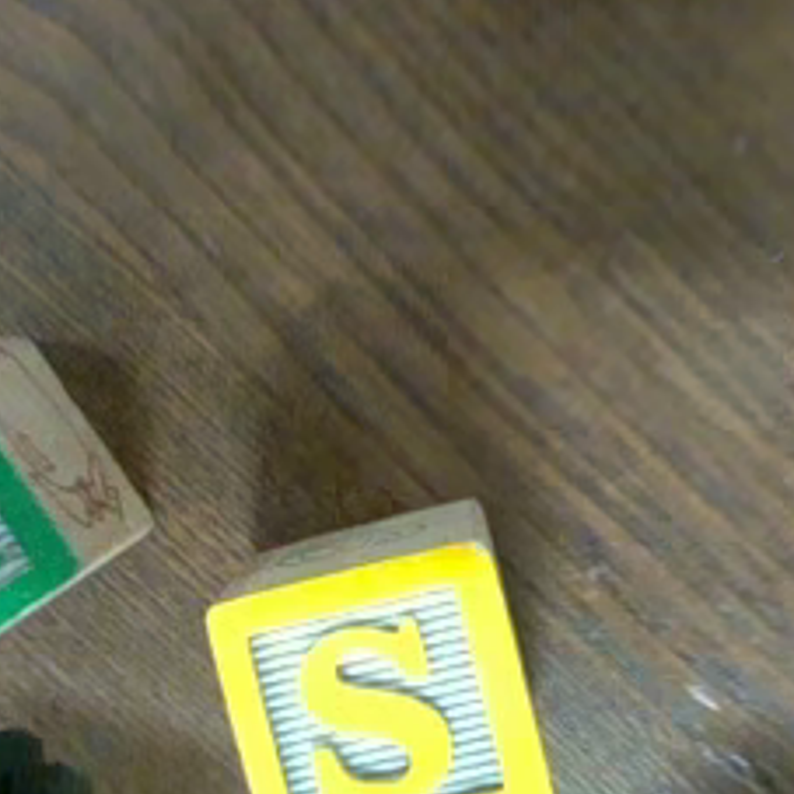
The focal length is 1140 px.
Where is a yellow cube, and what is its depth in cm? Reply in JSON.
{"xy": [365, 645], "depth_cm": 12.0}
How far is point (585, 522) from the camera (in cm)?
15.0
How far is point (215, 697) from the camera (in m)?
0.150
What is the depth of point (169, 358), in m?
0.148
